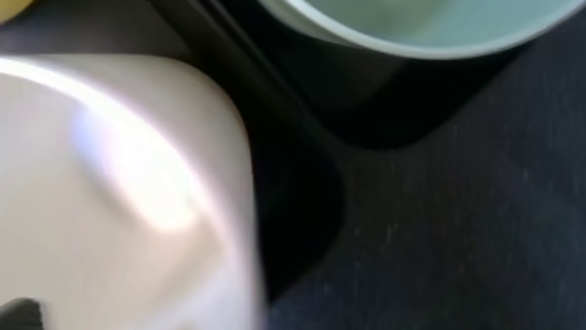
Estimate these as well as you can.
Is the point at (x=480, y=262) in front of the point at (x=125, y=2), as seen from the camera? Yes or no?
Answer:
No.
what depth is the point at (x=505, y=313) at
Report lengths in m. Number only.
Answer:
0.203
Say whether the point at (x=384, y=218) is located less than 0.13 m from the camera that shot this. Yes or no?
Answer:
No.
What's the distance from my viewpoint to the point at (x=464, y=102)? Report lengths in m. Number only.
Answer:
0.179
What's the range from the camera to the point at (x=415, y=201)? Report lengths in m. Number only.
Answer:
0.186
Not the pixel distance, the real one: how far is the point at (x=415, y=201) from the point at (x=384, y=218)? Report lengths in m. Number only.
Answer:
0.013
Camera-to-point at (x=486, y=108) range? Report lengths in m. Number only.
Answer:
0.181
